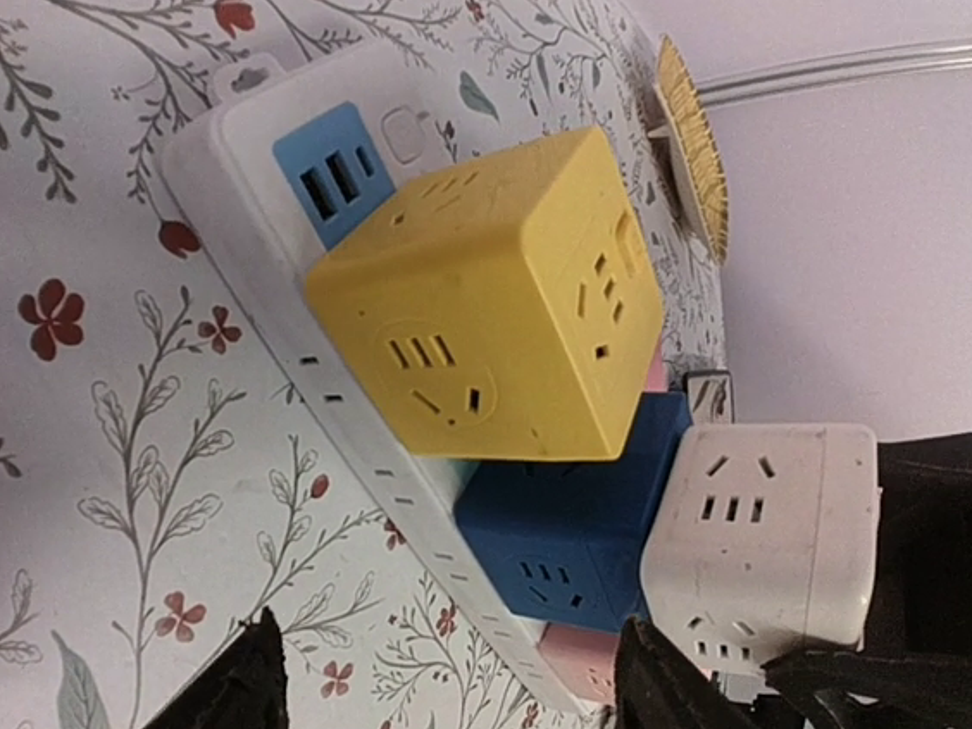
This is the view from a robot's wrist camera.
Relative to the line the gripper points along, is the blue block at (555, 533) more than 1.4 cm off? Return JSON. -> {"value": true}
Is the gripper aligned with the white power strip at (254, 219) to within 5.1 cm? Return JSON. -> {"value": false}
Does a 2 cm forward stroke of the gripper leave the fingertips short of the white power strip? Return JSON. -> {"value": true}
